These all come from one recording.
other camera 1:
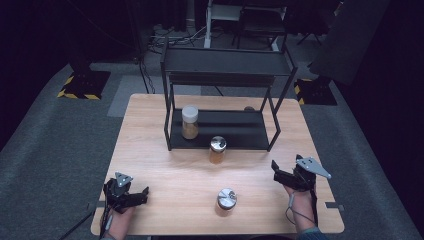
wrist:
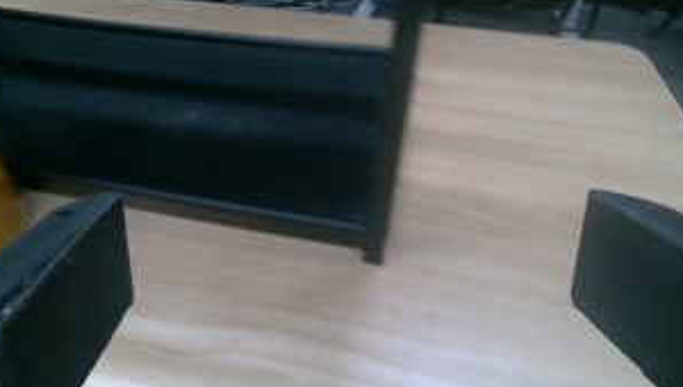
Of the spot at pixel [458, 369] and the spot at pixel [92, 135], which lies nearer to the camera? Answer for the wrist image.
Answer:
spot at pixel [458, 369]
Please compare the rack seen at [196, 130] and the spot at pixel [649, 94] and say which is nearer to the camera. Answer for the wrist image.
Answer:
rack seen at [196, 130]
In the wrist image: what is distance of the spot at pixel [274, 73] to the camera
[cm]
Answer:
34.9
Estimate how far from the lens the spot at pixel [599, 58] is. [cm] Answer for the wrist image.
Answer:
44.0
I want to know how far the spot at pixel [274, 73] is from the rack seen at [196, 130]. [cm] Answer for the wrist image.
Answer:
8.4
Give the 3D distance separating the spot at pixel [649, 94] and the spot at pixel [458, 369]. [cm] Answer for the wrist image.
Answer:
31.2
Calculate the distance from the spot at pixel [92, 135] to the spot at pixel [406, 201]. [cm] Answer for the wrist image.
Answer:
18.8
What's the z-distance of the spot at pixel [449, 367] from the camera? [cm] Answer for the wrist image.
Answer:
20.5
